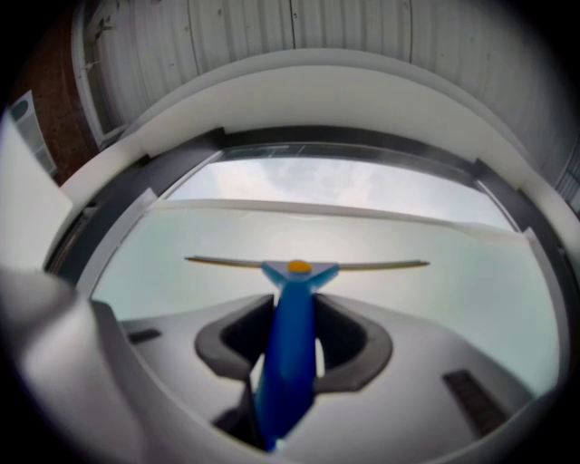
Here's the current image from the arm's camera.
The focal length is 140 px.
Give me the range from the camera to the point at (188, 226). 10 in, roughly.
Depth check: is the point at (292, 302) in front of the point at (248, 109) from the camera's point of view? Yes
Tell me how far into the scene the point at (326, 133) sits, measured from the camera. It's about 23 in away.
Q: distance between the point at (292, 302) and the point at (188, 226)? Approximately 12 in.
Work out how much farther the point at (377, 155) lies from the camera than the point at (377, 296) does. Depth difference is 16 in.
